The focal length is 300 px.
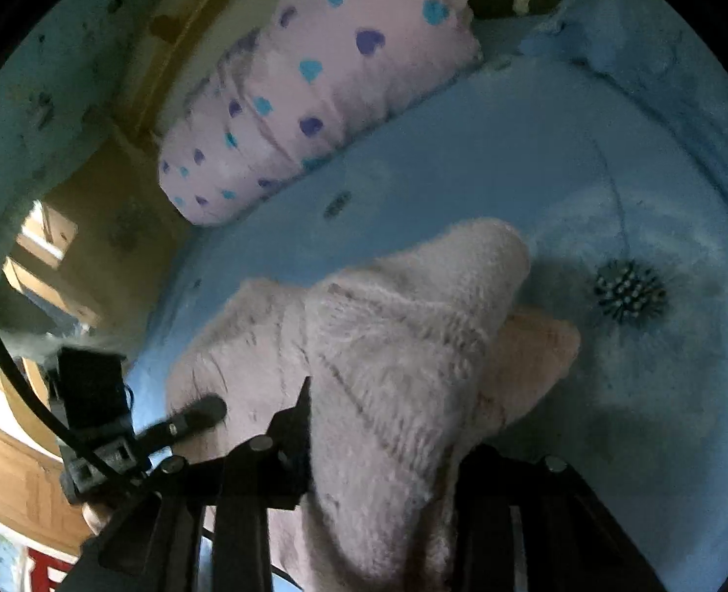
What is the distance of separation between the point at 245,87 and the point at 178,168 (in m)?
0.32

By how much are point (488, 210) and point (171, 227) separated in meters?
1.42

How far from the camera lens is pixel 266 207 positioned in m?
0.65

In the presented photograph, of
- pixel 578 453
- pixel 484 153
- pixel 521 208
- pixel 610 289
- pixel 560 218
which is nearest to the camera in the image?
pixel 578 453

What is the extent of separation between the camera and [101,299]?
0.86 metres

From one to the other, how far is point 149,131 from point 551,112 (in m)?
1.65

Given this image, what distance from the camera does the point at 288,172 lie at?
0.55 meters

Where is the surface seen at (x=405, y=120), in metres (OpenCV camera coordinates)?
(0.065, -0.274, 0.411)

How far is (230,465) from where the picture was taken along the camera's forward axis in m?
0.07

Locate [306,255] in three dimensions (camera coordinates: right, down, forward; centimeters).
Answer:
(-7.5, -5.3, 38.8)

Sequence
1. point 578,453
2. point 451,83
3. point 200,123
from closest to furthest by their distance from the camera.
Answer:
1. point 578,453
2. point 451,83
3. point 200,123

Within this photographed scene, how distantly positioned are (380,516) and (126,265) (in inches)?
53.64

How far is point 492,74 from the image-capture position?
325 mm

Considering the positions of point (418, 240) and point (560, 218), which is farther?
point (418, 240)

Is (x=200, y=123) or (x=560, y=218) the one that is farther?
(x=200, y=123)

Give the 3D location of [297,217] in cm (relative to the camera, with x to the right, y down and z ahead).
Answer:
(-11.1, -13.2, 48.4)

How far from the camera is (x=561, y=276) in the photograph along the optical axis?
6.04 inches

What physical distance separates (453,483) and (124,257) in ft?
4.54

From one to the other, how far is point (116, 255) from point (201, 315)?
79.2 cm

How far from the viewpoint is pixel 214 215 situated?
0.72 meters

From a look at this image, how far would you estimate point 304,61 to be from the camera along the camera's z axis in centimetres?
34.3

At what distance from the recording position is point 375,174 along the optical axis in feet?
1.25

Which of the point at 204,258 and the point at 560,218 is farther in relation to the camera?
the point at 204,258
